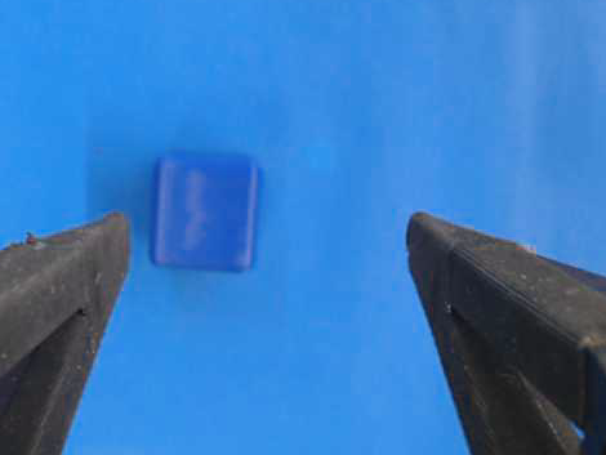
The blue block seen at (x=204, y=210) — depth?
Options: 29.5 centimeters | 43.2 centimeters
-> 29.5 centimeters
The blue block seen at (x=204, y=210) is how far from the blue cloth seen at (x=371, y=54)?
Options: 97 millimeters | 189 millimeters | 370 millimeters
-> 97 millimeters
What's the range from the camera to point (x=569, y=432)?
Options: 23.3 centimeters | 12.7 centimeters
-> 12.7 centimeters
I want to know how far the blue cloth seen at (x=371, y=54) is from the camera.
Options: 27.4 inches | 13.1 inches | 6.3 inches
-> 13.1 inches
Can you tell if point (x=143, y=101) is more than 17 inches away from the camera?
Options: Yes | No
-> No
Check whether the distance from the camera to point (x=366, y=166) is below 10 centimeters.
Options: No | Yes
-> No
